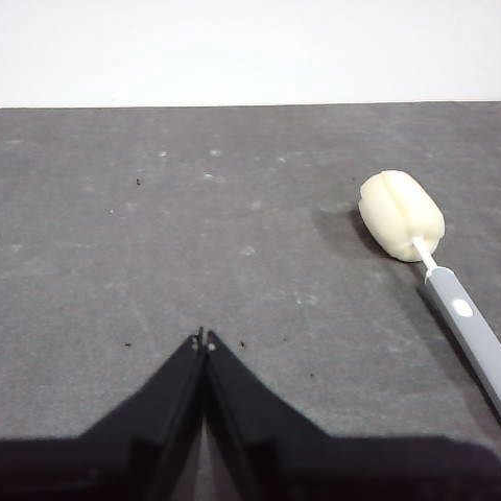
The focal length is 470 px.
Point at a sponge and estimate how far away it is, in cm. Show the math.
Location: (398, 211)
Opposite edges: (374, 235), (427, 195)
Apparent span = sqrt((427 - 374)^2 + (235 - 195)^2) = 66 px
Physical span: about 5.0 cm
Distance = focal length * physical span / apparent span = 470 * 5.0 / 66 = 35.6 cm
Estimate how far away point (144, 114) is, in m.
0.686
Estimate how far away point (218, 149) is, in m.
0.578
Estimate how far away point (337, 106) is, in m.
0.732
